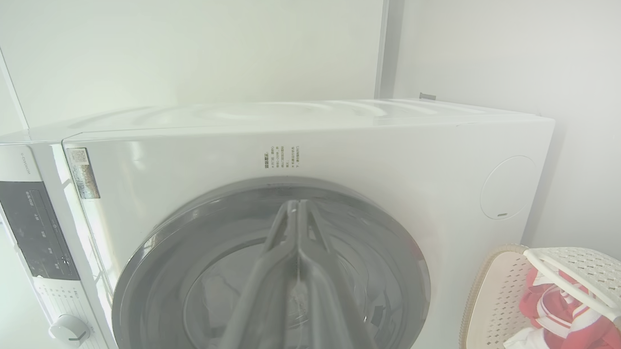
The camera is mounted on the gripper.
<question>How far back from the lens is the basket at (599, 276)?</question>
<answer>31.6 centimeters.</answer>
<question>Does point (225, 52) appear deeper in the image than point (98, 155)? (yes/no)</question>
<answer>Yes.</answer>
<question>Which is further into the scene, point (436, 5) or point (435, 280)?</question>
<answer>Point (436, 5).</answer>
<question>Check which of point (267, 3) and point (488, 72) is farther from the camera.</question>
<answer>Point (267, 3).</answer>
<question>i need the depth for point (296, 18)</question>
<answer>92.1 centimeters.</answer>
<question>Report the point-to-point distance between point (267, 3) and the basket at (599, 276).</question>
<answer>99.4 centimeters.</answer>
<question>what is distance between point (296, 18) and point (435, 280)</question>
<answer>85.1 centimeters.</answer>
